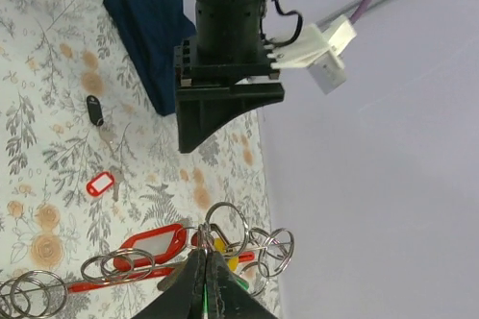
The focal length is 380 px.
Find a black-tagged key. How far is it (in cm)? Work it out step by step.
Position in the image: (95, 113)
Endpoints: (91, 95), (97, 126)
Size in the image = sqrt((97 - 91)^2 + (126 - 95)^2) = 32 px
Actual size: about 4.6 cm
Depth = focal length * actual size / size in the image = 380 * 4.6 / 32 = 54.6 cm
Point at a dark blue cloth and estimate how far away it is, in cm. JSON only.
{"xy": [153, 25], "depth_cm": 64.8}
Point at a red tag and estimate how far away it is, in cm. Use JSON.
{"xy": [102, 182], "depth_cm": 51.3}
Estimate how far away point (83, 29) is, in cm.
56.3
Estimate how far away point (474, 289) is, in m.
0.607
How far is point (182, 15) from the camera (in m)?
0.693
